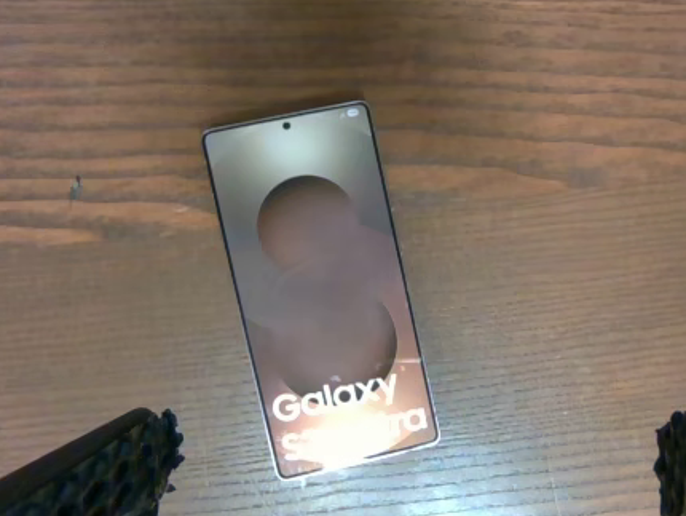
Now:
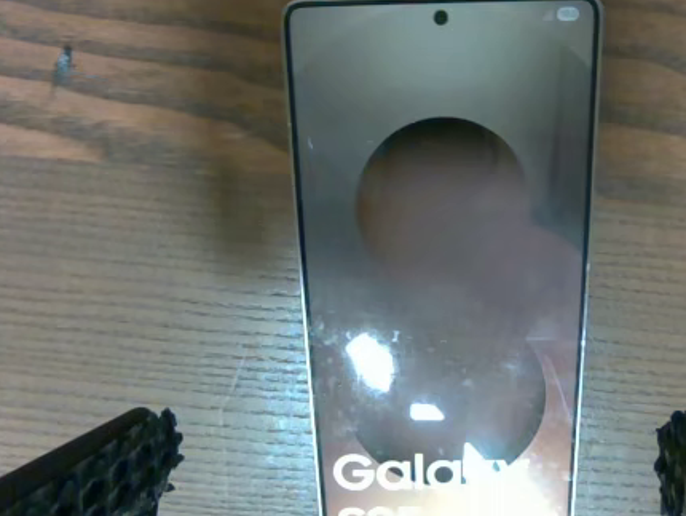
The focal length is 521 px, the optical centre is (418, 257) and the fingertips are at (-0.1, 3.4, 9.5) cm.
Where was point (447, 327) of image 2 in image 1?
[328, 300]
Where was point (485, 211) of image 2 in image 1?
[334, 224]
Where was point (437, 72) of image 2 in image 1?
[291, 154]
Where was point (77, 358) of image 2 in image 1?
[92, 371]
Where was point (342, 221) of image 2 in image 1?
[252, 246]
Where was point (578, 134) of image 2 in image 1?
[374, 174]
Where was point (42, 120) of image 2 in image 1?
[64, 222]
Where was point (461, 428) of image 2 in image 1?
[349, 362]
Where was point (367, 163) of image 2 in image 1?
[260, 210]
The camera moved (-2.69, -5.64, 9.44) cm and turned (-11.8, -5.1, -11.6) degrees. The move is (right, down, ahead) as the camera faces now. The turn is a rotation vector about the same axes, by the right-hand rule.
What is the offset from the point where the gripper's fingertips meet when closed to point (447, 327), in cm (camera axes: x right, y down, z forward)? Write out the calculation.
In image 1: (328, 300)
Lens distortion: small
Without the rotation = (328, 300) rotated by (11.8, 5.1, 11.6) degrees = (379, 179)
Shift in y = 179 − 327 = -148 px
Pixels from centre = 179 − 257 = -78 px
Depth = (focal length × move down − pixels from centre × move ahead) / shift = (521 × (-5.64) − (-78) × 9.44) / (-148) = (-2938.44 − (-736.32)) / (-148) = -2202.12 / (-148) = 14.9 cm
Right of the camera = (x − centre x) × depth / focal length = (447 − 418) × 14.9 / 521 = 0.8 cm
Down from the camera = (y − centre y) × depth / focal length = (327 − 257) × 14.9 / 521 = 2.0 cm
From the fingertips = (right, down, depth) − fingertips = (0.8, 2.0, 14.9) − (-0.1, 3.4, 9.5) = (0.9, -1.4, 5.4) cm
Between the fingers? no
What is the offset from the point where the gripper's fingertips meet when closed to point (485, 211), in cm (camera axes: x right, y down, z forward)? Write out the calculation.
In image 1: (334, 224)
Lens distortion: small
Without the rotation = (334, 224) rotated by (11.8, 5.1, 11.6) degrees = (398, 103)
Shift in y = 103 − 211 = -108 px
Pixels from centre = 103 − 257 = -154 px
Depth = (focal length × move down − pixels from centre × move ahead) / shift = (521 × (-5.64) − (-154) × 9.44) / (-108) = (-2938.44 − (-1453.76)) / (-108) = -1484.68 / (-108) = 13.7 cm
Right of the camera = (x − centre x) × depth / focal length = (485 − 418) × 13.7 / 521 = 1.8 cm
Down from the camera = (y − centre y) × depth / focal length = (211 − 257) × 13.7 / 521 = -1.2 cm
From the fingertips = (right, down, depth) − fingertips = (1.8, -1.2, 13.7) − (-0.1, 3.4, 9.5) = (1.9, -4.6, 4.2) cm
Between the fingers? no
